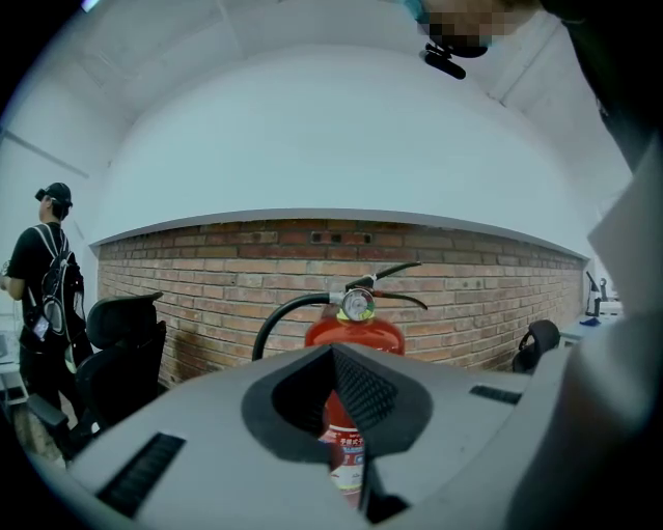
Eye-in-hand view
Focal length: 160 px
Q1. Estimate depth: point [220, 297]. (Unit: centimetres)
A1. Roughly 57.5 centimetres.

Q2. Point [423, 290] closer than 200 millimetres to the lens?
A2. No.

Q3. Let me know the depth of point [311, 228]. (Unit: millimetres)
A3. Roughly 600 millimetres.

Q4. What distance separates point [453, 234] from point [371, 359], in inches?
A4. Roughly 29.6 inches.

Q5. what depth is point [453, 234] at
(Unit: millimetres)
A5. Roughly 590 millimetres.

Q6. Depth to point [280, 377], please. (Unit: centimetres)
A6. Roughly 6.3 centimetres.

